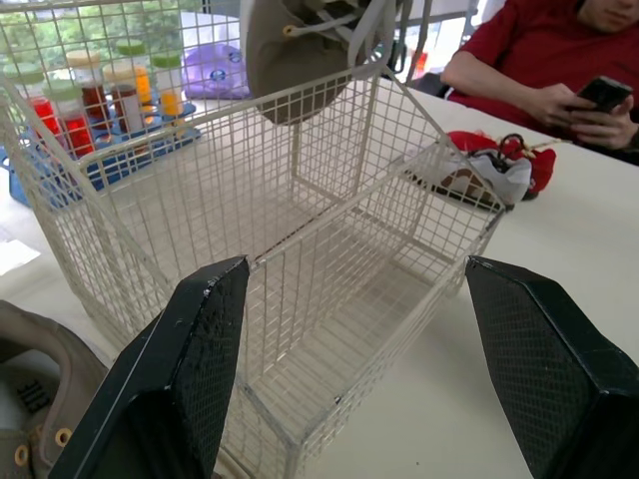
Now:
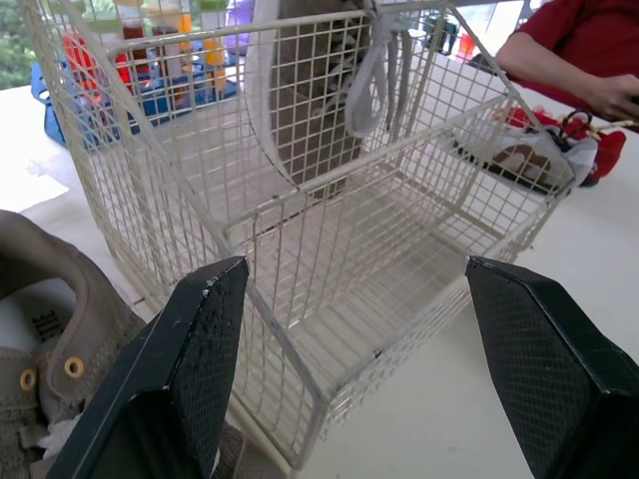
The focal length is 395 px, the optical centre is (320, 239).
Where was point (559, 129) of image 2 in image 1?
[497, 151]
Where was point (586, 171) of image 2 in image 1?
[524, 188]
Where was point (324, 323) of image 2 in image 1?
[296, 361]
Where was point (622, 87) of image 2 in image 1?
[555, 97]
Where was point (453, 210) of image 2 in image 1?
[406, 239]
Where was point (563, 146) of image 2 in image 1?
[502, 167]
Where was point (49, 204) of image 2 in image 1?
[21, 270]
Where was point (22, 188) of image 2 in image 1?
out of view
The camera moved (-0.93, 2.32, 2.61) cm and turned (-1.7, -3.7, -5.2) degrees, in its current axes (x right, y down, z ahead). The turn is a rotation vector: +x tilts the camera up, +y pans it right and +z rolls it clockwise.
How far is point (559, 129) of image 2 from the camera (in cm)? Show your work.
Match in image 1: (497, 151)
Lens distortion: small
With the camera's turn undone = (497, 151) rotated by (1.7, 3.7, 5.2) degrees = (538, 154)
Parallax in y = 154 - 129 = 25 px
Pixels from centre = 154 - 239 = -85 px
Depth = (focal length · move down - pixels from centre · move ahead) / parallax = (395 · 2.32 - (-85) · 2.61) / 25 = (916.4 - (-221.85)) / 25 = 1138.25 / 25 = 45.5 cm
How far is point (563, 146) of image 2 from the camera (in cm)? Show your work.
Match in image 1: (502, 167)
Lens distortion: small
With the camera's turn undone = (502, 167) rotated by (1.7, 3.7, 5.2) degrees = (542, 171)
Parallax in y = 171 - 146 = 25 px
Pixels from centre = 171 - 239 = -68 px
Depth = (focal length · move down - pixels from centre · move ahead) / parallax = (395 · 2.32 - (-68) · 2.61) / 25 = (916.4 - (-177.48)) / 25 = 1093.88 / 25 = 43.8 cm
